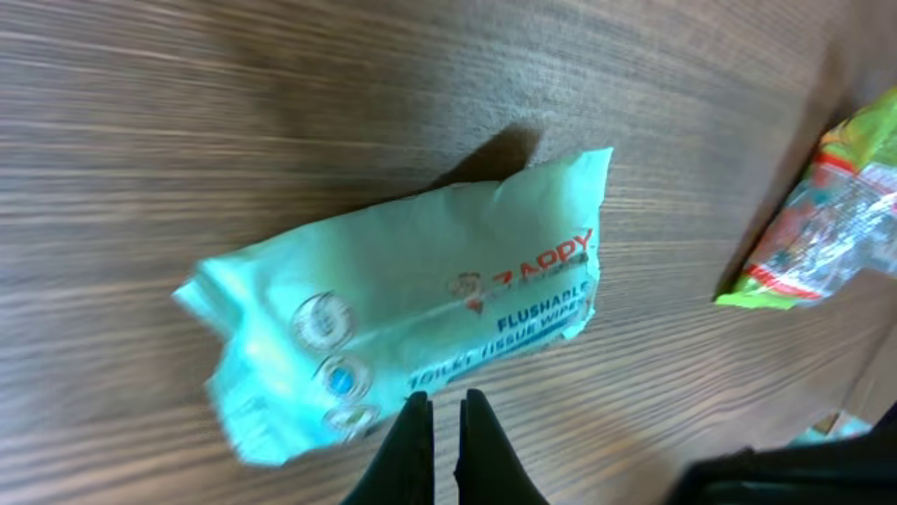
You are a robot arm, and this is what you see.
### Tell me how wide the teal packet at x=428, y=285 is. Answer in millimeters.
51 millimeters

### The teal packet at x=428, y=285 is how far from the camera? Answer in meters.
0.119 meters

